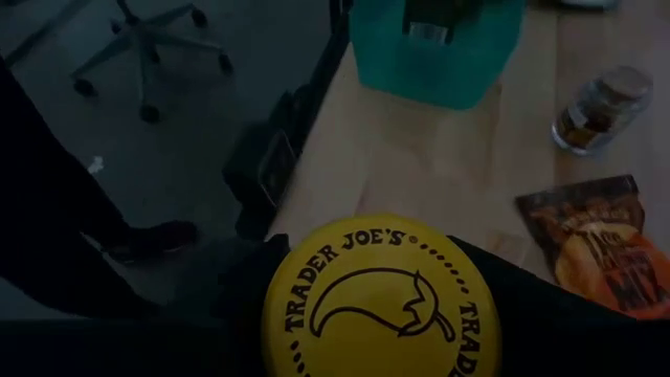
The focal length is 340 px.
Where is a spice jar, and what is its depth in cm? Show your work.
Pixel: (615, 97)
Edges: (582, 88), (621, 129)
Size in the image = √((621 - 582)² + (129 - 88)²) = 57 px
True size ≈ 4.0 cm
Distance from the camera = focal length × true size / size in the image = 340 × 4.0 / 57 = 23.9 cm
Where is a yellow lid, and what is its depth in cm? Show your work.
Pixel: (380, 308)
Edges: (267, 296), (490, 296)
Size in the image = 490 - 267 = 223 px
True size ≈ 4.5 cm
Distance from the camera = focal length × true size / size in the image = 340 × 4.5 / 223 = 6.9 cm
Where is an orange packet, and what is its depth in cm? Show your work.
Pixel: (582, 216)
Edges: (555, 274), (642, 236)
Size in the image = √((642 - 555)² + (274 - 236)²) = 95 px
True size ≈ 6.3 cm
Distance from the camera = focal length × true size / size in the image = 340 × 6.3 / 95 = 22.5 cm
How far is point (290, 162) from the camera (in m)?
0.253
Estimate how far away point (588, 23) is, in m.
0.339
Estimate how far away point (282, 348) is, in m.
0.063
